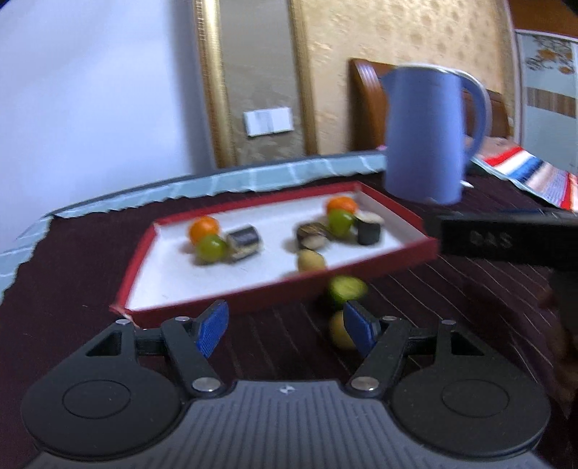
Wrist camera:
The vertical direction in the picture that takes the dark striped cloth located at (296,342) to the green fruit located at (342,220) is up.
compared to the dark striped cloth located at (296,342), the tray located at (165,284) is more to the left in this shot.
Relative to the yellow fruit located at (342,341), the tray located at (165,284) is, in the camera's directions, 17.5 cm left, 2.4 cm up and 9.4 cm forward.
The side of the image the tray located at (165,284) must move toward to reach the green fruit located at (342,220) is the right.
